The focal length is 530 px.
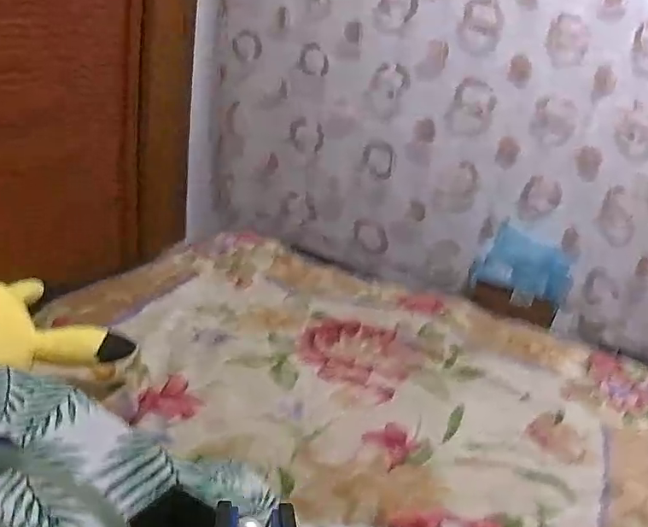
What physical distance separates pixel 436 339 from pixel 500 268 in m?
0.814

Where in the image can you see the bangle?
[40, 516]

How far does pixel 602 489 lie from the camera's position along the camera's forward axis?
779mm

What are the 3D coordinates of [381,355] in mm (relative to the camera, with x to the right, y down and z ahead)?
(123, 193, 1108)

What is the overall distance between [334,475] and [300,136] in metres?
1.665

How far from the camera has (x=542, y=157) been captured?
5.963ft

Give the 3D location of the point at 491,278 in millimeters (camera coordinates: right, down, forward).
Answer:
(615, 35, 1879)

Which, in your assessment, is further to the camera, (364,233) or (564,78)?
(364,233)

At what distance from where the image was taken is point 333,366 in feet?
3.387

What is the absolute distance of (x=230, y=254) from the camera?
1425 mm

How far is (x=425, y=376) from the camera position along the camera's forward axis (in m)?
1.049

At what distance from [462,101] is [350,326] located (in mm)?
1114

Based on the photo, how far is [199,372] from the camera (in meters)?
0.933

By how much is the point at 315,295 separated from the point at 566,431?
0.697 meters

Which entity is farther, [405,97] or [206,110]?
[206,110]

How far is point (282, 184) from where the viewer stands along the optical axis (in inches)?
88.42

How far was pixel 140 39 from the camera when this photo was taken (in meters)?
1.227

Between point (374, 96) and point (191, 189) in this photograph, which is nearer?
point (374, 96)
